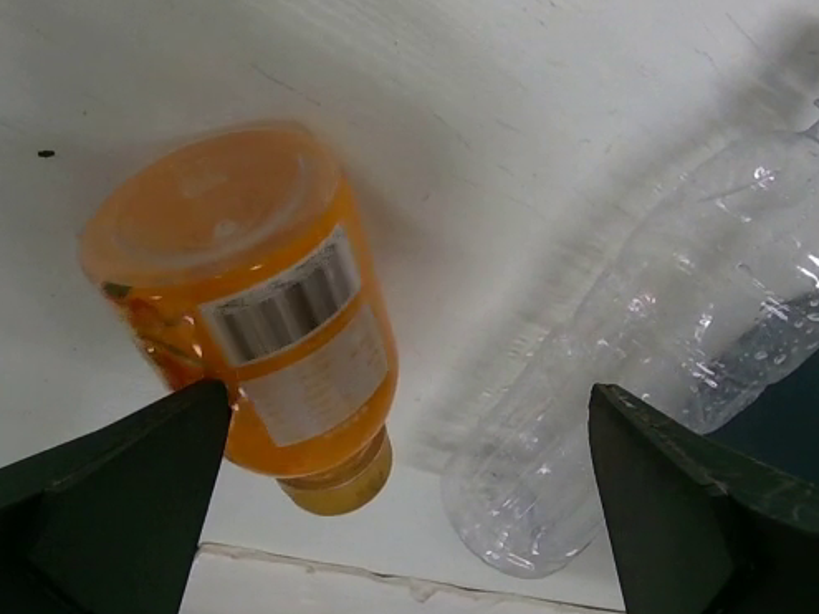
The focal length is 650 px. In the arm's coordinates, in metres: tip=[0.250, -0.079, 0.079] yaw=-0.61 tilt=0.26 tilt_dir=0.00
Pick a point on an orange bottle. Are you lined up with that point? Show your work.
Orange bottle: pixel (250, 310)
Going straight down, the gripper lands at: (362, 228)
Offset right in the picture ≈ -0.029 m
Offset up in the picture ≈ 0.025 m, after correcting for the viewing angle (in raw pixels, the point is below the landing spot)
Picture right, in the arm's axes = (cos(yaw), sin(yaw)) = (cos(-0.61), sin(-0.61)) = (0.820, -0.573)
Picture up, in the arm's axes = (-sin(yaw), cos(yaw)) = (0.573, 0.820)
Move = offset right × picture right + offset up × picture up = -0.029 × (0.820, -0.573) + 0.025 × (0.573, 0.820) = (-0.009, 0.037) m
New position = tip + move = (0.250, -0.079) + (-0.009, 0.037) = (0.241, -0.042) m
Distance to move = √((-0.009)² + 0.037²) = 0.038 m
Lined up (within 0.02 m)? 0.038 ≥ 0.02, so no
